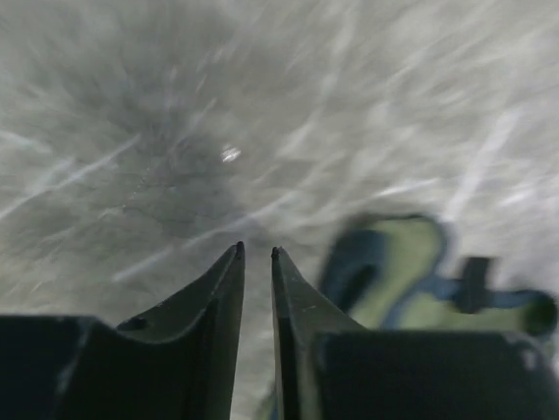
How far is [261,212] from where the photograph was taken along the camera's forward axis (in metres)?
0.175

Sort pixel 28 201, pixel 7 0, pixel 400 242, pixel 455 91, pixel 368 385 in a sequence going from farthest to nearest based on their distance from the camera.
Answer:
1. pixel 400 242
2. pixel 455 91
3. pixel 28 201
4. pixel 7 0
5. pixel 368 385

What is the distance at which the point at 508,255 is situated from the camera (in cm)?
30.2

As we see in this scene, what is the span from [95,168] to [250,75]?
66 mm

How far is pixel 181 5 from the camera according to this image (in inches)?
4.98

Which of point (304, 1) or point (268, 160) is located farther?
point (268, 160)

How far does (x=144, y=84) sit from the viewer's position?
0.131m

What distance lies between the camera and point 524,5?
20.2 cm

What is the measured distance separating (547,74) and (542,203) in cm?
10.5

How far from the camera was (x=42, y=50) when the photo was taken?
0.372ft

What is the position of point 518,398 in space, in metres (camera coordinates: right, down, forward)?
(0.019, 0.015, 0.031)

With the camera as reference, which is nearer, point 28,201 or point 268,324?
point 28,201

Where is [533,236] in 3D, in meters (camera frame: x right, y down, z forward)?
(0.205, 0.021, 0.310)

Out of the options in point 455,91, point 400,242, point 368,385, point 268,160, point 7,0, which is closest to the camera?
point 368,385

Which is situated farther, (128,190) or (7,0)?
(128,190)

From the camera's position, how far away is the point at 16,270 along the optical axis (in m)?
0.134

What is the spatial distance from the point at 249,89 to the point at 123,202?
0.212 ft

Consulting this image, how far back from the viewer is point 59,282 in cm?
14.4

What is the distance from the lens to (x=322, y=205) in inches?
7.50

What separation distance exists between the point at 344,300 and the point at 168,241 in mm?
105

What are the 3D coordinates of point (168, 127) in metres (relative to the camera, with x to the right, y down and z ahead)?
(-0.041, -0.030, 0.140)

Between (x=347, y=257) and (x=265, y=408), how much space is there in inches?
4.27

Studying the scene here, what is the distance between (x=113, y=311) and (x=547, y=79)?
27.6 centimetres
